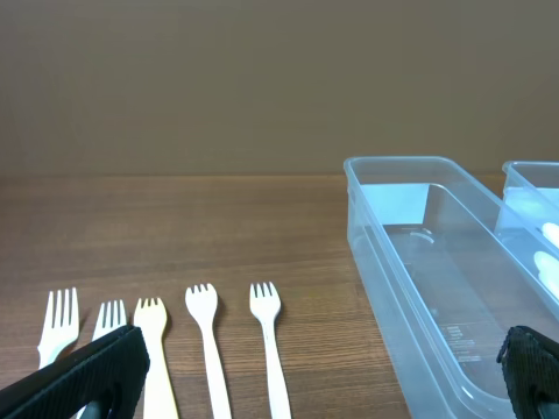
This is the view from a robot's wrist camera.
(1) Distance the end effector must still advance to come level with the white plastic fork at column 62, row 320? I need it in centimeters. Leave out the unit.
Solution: 18.2
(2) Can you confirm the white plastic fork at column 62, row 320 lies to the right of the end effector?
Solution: no
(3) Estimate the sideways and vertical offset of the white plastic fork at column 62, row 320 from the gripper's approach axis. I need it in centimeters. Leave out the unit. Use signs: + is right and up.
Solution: -23.4, -16.0
